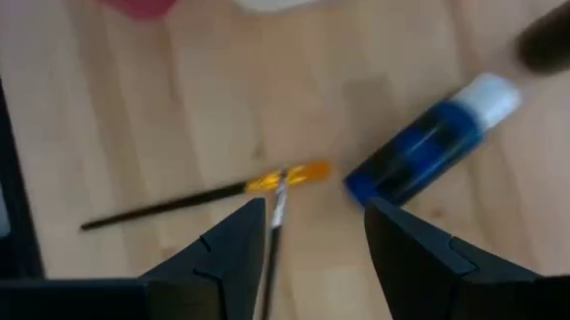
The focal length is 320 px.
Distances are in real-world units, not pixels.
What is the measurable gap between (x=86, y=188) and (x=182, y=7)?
0.484 ft

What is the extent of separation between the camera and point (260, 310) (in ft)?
0.703

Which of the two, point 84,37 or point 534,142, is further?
point 84,37

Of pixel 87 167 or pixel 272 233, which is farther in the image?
pixel 87 167

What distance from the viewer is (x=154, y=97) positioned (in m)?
0.226

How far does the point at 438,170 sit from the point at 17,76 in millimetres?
302

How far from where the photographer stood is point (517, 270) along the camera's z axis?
0.201ft

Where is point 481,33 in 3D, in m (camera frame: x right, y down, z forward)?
(0.118, -0.076, 0.188)

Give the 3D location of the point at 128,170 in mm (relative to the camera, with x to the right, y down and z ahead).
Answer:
(-111, 8, 231)

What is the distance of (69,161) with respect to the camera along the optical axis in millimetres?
239

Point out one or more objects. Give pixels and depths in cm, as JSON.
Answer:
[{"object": "orange-tipped brush", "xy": [206, 197], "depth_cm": 21.8}]

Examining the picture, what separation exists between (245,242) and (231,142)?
14.9 centimetres

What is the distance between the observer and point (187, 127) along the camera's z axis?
0.222 metres

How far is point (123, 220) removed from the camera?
0.230 meters

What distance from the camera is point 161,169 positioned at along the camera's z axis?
0.742 feet

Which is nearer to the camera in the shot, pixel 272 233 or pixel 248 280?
pixel 248 280

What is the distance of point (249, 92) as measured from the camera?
214 millimetres
